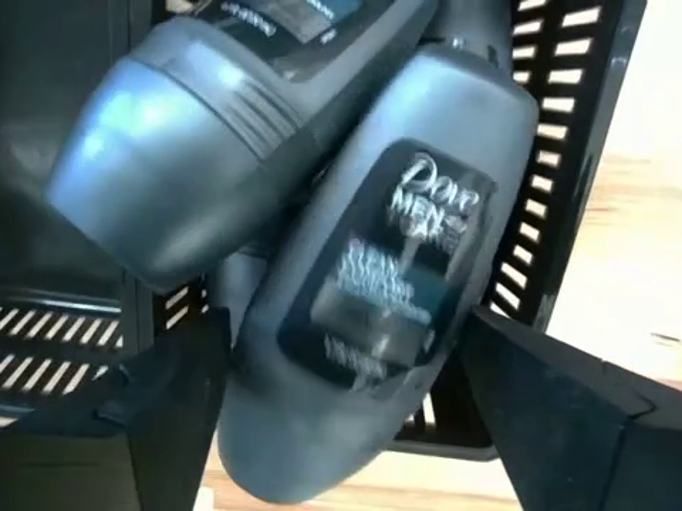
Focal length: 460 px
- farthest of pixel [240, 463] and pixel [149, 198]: pixel [240, 463]
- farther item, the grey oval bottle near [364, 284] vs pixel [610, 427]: the grey oval bottle near [364, 284]
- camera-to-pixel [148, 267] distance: 8.1 centimeters
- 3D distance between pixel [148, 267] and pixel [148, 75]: 3.3 centimeters
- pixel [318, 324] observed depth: 8.8 centimeters
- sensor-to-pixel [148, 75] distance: 7.7 centimeters
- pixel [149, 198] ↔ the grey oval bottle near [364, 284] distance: 4.1 centimeters
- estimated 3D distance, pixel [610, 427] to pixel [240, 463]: 7.3 centimeters
